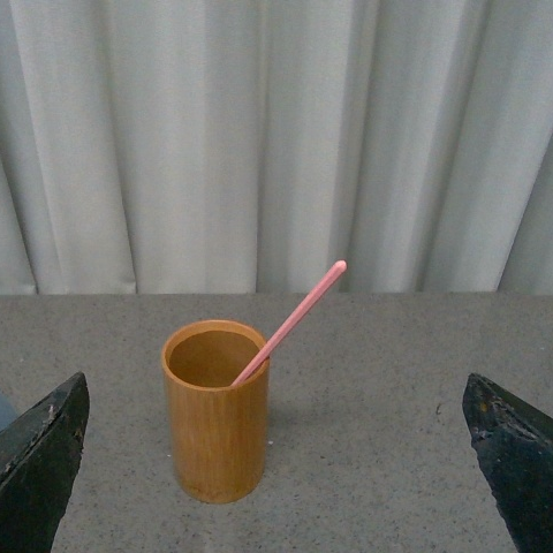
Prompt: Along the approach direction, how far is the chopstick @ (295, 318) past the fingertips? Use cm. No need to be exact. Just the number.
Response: 18

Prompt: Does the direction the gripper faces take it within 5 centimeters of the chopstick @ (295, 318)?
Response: no

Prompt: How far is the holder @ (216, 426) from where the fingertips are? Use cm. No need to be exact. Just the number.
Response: 24

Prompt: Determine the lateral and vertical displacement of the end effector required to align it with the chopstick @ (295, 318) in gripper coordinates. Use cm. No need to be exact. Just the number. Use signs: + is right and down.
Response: 4, 11

